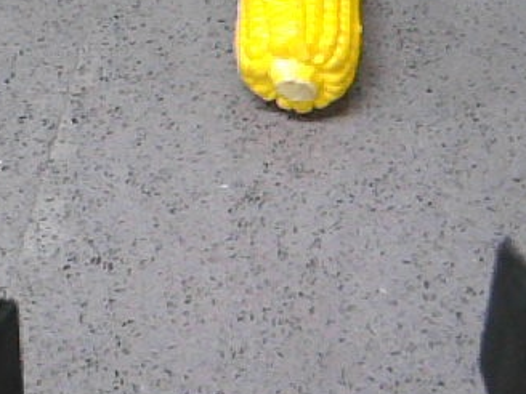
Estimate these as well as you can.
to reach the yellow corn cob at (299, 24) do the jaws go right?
Yes
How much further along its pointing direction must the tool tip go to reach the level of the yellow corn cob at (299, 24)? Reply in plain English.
19.8 cm or so.
